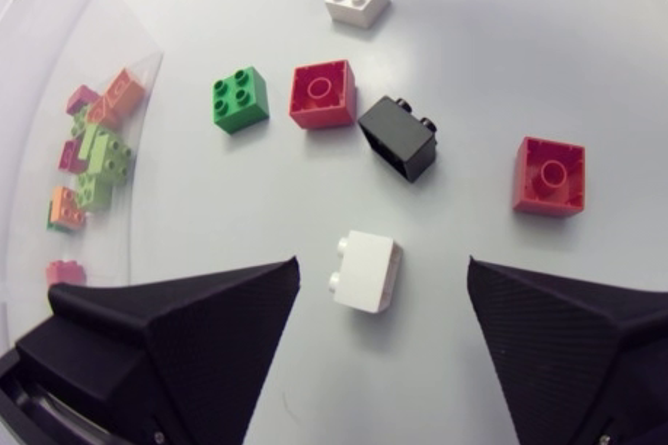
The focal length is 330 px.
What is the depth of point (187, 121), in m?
0.212
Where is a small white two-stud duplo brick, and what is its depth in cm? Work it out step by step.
Location: (368, 271)
Edge pixels: (356, 308), (373, 235)
Apparent size = sqrt((373 - 356)^2 + (308 - 235)^2) = 75 px
True size ≈ 3.2 cm
Depth = focal length * true size / apparent size = 330 * 3.2 / 75 = 14.1 cm
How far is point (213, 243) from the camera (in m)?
0.180
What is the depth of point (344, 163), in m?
0.180
